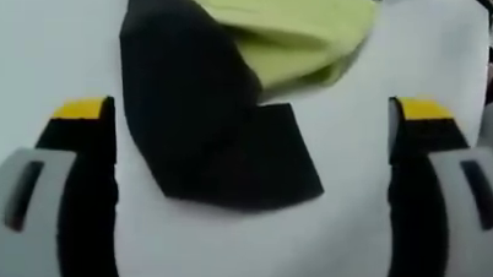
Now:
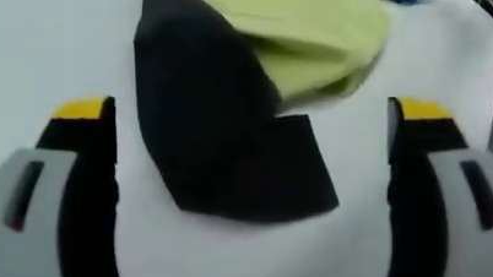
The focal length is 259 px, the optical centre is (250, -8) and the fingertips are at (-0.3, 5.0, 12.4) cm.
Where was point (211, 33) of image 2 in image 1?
[193, 27]
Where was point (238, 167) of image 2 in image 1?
[221, 155]
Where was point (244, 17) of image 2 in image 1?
[226, 10]
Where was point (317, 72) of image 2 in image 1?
[298, 62]
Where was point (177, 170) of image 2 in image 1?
[163, 161]
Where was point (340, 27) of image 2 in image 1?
[322, 17]
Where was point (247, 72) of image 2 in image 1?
[228, 63]
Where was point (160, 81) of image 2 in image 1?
[144, 74]
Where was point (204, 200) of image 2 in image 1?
[190, 188]
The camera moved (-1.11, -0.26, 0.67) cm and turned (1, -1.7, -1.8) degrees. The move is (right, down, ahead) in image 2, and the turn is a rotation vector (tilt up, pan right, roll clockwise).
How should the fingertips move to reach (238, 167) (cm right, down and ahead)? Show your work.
In image 1: (221, 155)
Lens distortion: too large to triangulate
Depth ≈ 14.9 cm
Right of the camera ≈ -0.8 cm
Down from the camera ≈ 12.2 cm
Offset = (right, down, depth) - fingertips = (-0.8, 12.2, 14.9) - (-0.3, 5.0, 12.4) = (-0.5, 7.2, 2.5) cm
Between the fingers? no
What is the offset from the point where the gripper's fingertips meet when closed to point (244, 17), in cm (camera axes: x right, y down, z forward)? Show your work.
In image 1: (226, 10)
Lens distortion: small
Corrected for the turn = (226, 10) rotated by (-1, 1.7, 1.8) degrees = (233, 14)
Shift in x = 233 - 244 = -11 px
Pixels from centre = 233 - 250 = -17 px
Depth = (focal length · move right - pixels from centre · move ahead) / shift = (259 · (-1.11) - (-17) · 0.67) / (-11) = (-287.49 - (-11.39)) / (-11) = -276.1 / (-11) = 25.1 cm
Right of the camera = (x - centre x) · depth / focal length = (244 - 250) · 25.1 / 259 = -0.6 cm
Down from the camera = (y - centre y) · depth / focal length = (17 - (-8)) · 25.1 / 259 = 2.4 cm
Offset = (right, down, depth) - fingertips = (-0.6, 2.4, 25.1) - (-0.3, 5.0, 12.4) = (-0.3, -2.6, 12.7) cm
Between the fingers? no
